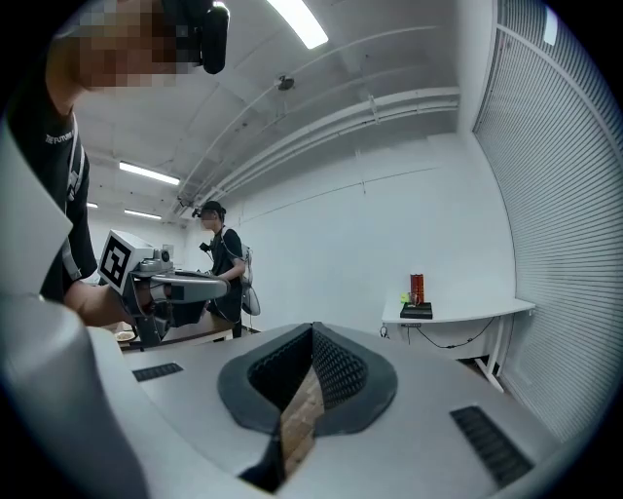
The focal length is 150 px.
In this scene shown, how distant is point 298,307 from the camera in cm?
192.0

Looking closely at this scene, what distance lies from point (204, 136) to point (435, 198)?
3756 mm

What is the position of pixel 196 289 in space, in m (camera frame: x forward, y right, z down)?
(0.163, -0.156, 0.054)

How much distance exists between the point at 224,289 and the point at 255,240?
248.4cm

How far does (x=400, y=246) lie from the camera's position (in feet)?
4.529

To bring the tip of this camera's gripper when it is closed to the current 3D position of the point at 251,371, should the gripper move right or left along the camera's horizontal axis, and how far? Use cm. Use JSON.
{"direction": "left", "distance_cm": 2.0}

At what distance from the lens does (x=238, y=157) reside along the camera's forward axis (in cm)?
239.5

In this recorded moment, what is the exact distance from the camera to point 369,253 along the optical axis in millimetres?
1537

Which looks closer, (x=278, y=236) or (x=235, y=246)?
(x=235, y=246)

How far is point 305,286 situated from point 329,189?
4.324 feet

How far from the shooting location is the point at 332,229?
1.782 metres

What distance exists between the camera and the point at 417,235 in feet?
4.276

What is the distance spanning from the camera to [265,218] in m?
2.424

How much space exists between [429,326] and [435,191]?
4.396ft

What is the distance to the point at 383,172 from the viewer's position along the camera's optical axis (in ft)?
4.994

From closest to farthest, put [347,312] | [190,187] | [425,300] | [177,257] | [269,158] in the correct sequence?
1. [425,300]
2. [347,312]
3. [269,158]
4. [190,187]
5. [177,257]

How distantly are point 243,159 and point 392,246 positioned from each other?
9.800 ft

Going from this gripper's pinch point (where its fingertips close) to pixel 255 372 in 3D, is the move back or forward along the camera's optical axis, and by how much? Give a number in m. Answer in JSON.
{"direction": "back", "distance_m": 0.053}

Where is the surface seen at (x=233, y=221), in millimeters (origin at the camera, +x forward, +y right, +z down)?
(2974, -1748, -617)

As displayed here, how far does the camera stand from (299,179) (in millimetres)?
2138

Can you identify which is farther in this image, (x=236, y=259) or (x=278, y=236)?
(x=278, y=236)

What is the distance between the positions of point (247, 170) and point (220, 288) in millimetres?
2538

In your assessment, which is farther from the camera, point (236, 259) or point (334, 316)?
point (334, 316)

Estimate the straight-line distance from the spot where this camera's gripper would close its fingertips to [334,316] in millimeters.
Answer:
1743

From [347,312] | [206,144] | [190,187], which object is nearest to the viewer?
[347,312]

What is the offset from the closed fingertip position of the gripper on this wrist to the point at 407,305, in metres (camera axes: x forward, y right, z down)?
(0.921, 0.774, 0.399)

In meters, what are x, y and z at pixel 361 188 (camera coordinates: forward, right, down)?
(1.640, 0.589, -0.734)
